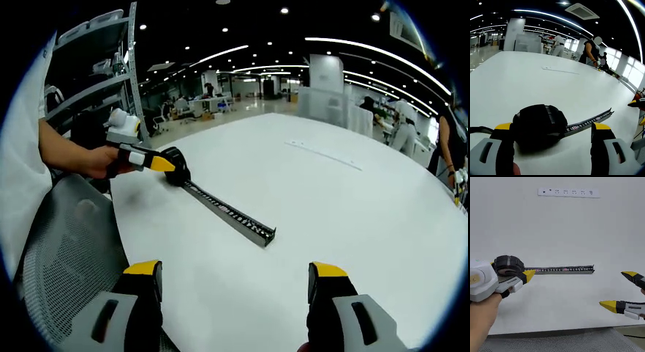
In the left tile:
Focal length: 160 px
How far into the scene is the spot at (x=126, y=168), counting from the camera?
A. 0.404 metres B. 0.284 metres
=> B
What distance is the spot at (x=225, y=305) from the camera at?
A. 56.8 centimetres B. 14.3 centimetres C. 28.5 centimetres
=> B
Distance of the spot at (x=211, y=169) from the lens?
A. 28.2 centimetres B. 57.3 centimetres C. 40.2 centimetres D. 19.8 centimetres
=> C
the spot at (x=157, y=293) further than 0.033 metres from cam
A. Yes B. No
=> A
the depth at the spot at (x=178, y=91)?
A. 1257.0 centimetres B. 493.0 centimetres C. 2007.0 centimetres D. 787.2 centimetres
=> B
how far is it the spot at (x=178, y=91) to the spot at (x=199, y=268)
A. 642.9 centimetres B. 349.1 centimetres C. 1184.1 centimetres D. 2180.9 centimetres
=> A
